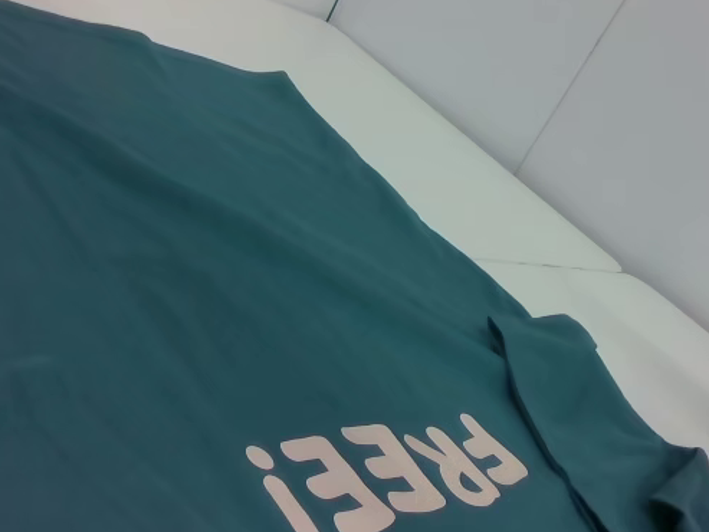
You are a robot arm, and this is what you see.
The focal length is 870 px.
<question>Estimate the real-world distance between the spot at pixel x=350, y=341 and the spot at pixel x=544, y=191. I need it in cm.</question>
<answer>59.9 centimeters</answer>
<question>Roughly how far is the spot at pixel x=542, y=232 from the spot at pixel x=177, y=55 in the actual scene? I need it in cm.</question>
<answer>39.6 centimeters</answer>
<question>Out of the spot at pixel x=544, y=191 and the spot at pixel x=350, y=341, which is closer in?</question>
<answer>the spot at pixel x=350, y=341</answer>
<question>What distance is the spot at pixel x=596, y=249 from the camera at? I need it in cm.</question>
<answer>93.2 centimeters</answer>
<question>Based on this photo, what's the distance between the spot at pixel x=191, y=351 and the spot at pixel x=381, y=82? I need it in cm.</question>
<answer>75.5 centimeters</answer>
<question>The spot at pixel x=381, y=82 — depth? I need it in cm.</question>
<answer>109.4 centimeters</answer>
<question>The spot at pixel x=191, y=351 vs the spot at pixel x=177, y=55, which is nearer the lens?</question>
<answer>the spot at pixel x=191, y=351</answer>
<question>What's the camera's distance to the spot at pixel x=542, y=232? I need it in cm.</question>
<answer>88.8 centimeters</answer>
